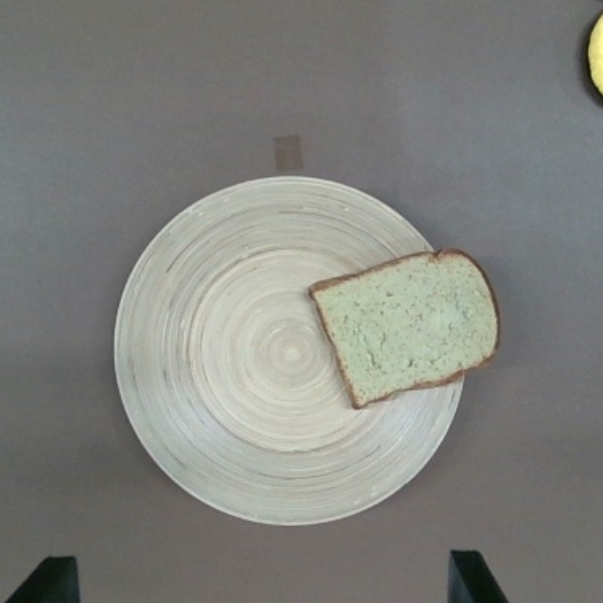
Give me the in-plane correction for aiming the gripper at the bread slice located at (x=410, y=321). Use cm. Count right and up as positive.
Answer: +10, +4
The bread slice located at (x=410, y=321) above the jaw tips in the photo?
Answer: yes
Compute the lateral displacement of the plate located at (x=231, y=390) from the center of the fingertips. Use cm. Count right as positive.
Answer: -6
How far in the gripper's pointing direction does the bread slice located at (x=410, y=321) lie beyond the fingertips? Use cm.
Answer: 36
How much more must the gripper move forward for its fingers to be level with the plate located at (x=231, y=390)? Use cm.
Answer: 40
